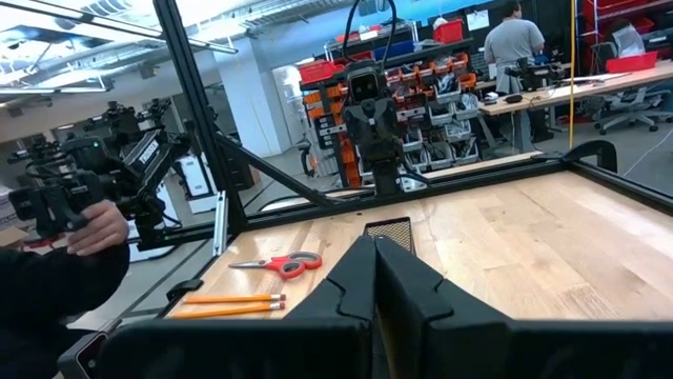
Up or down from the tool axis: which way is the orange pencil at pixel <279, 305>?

down

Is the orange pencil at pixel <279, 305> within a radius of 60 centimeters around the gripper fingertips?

yes

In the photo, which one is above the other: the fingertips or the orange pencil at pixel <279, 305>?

the fingertips

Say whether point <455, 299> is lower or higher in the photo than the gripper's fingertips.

lower

